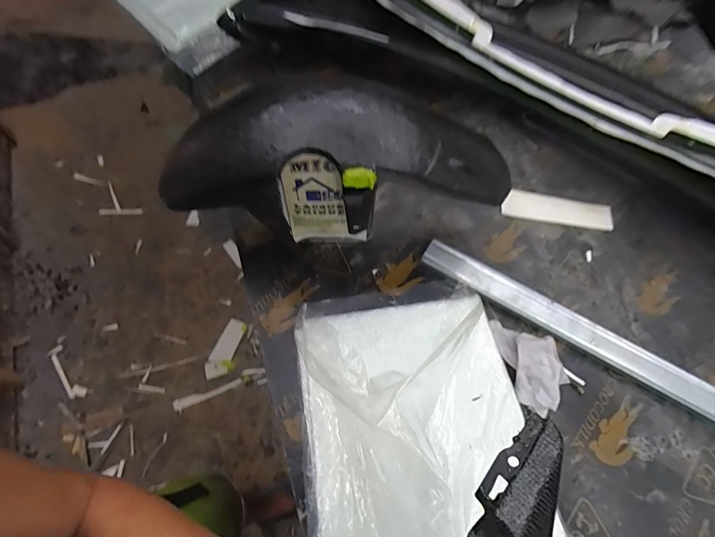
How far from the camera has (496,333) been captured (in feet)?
1.981

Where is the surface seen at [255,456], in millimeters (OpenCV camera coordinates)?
(-332, 610, 1244)

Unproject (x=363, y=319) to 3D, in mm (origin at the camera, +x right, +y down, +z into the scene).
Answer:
(10, 80, 604)

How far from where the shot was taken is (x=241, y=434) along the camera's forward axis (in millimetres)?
1256

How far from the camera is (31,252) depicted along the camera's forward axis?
1.550 metres

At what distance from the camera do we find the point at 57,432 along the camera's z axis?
4.123 feet

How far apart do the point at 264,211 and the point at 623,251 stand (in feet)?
2.055

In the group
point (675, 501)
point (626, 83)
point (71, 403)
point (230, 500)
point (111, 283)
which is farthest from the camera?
point (111, 283)

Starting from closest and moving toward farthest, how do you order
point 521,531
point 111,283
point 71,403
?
point 521,531 → point 71,403 → point 111,283

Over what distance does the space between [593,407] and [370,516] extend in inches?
14.21

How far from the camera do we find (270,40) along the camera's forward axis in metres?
0.884

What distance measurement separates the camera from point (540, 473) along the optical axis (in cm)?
22.9

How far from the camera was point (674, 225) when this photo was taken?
716mm

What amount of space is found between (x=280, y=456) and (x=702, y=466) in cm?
110.0

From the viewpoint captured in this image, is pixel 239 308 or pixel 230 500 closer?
pixel 230 500

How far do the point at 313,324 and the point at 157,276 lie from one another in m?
1.196

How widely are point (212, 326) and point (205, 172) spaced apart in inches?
41.65

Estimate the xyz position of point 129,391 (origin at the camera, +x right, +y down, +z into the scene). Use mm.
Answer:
(-800, 429, 1343)

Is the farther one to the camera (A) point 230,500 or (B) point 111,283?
(B) point 111,283

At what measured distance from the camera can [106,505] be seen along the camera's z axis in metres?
0.323

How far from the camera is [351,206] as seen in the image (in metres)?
0.540

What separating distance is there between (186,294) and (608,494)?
1.454m
